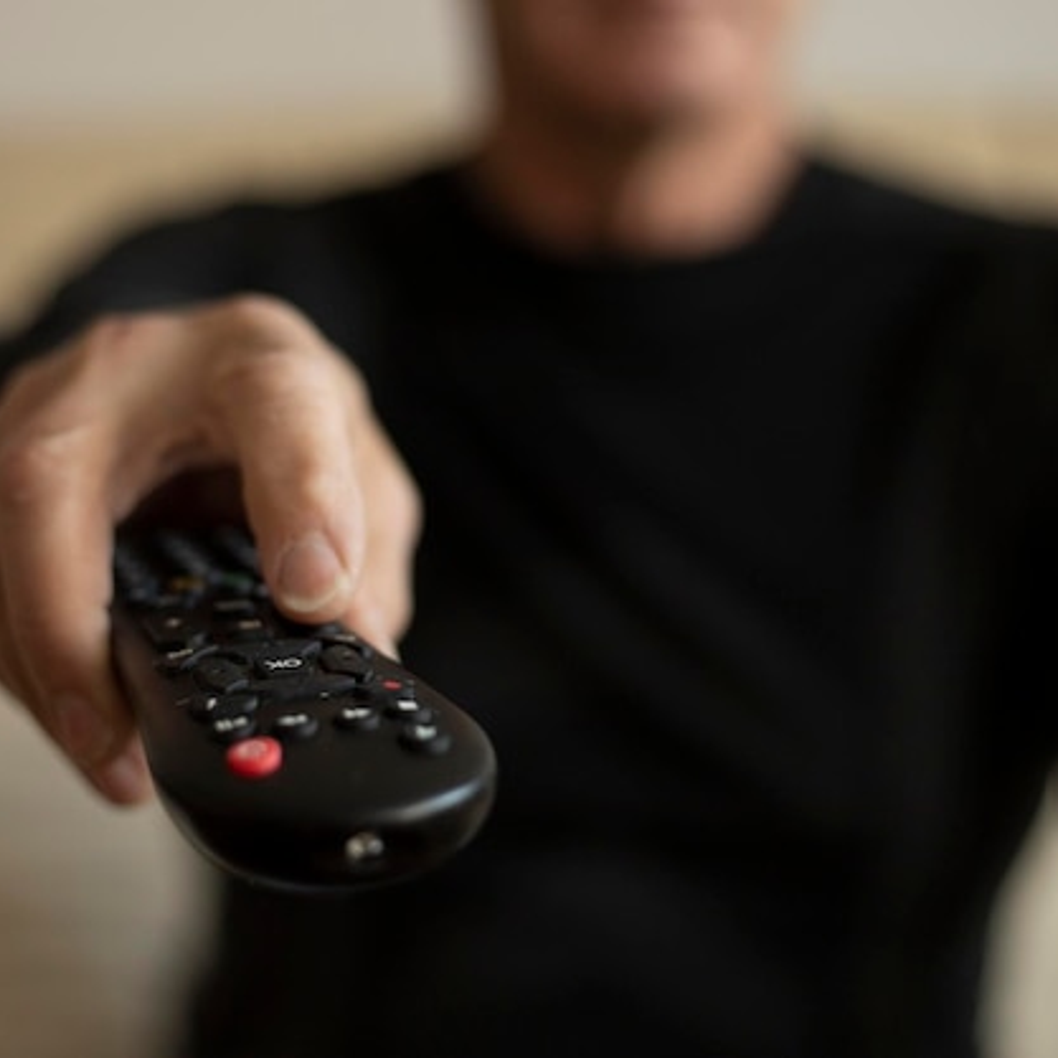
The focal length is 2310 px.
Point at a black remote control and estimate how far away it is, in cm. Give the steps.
Pixel: (287, 726)
Endpoints: (115, 579), (445, 858)
Apparent size = sqrt((445 - 115)**2 + (858 - 579)**2) = 432 px
Physical size ~ 6.2 cm
Distance = focal length * physical size / apparent size = 2310 * 6.2 / 432 = 33.2 cm
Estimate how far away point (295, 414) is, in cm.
37.2
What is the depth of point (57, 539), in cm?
37.2
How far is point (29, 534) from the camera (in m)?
0.372
